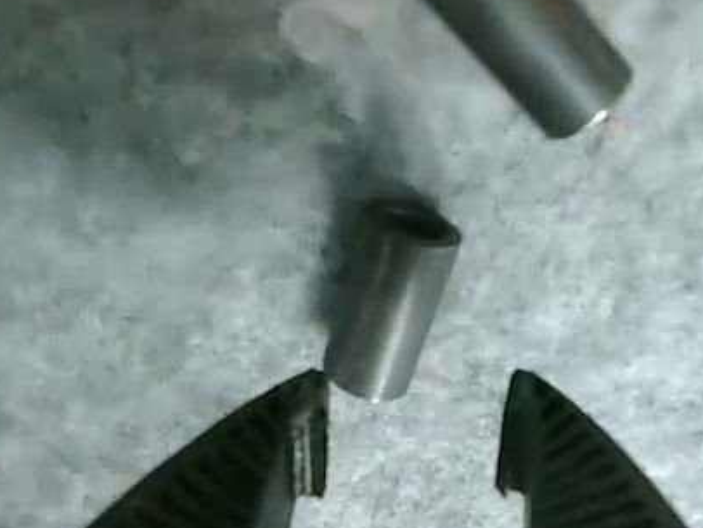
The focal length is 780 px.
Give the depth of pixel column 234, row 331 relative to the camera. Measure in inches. 6.3 in
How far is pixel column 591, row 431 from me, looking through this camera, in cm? 10.9 cm
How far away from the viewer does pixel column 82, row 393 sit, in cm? 16.8 cm
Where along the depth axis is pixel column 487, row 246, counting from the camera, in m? 0.148 m
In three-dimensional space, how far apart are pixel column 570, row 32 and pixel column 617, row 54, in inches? 0.4 in
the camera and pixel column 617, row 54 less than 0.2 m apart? yes
